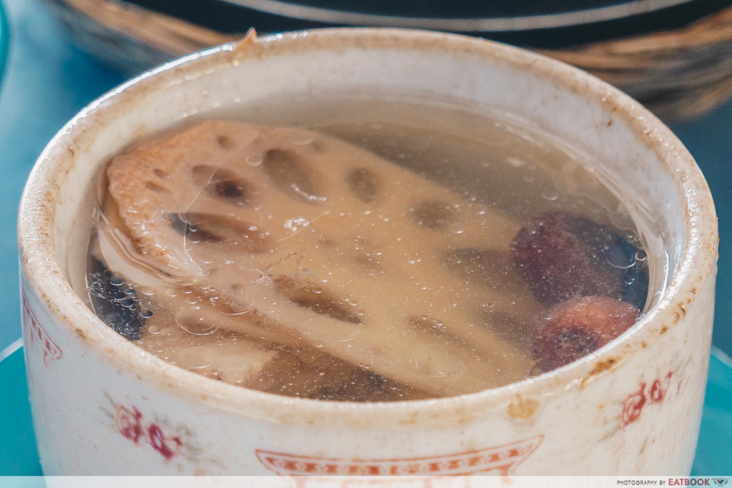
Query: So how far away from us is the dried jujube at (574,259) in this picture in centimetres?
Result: 22 cm.
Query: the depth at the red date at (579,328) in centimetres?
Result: 21 cm.
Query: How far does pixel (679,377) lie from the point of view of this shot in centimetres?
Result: 19 cm.
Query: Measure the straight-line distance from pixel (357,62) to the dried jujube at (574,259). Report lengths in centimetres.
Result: 6 cm.
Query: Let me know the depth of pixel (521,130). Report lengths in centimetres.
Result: 25 cm.
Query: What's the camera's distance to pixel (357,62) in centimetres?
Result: 25 cm.
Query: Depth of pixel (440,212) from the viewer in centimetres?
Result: 24 cm.
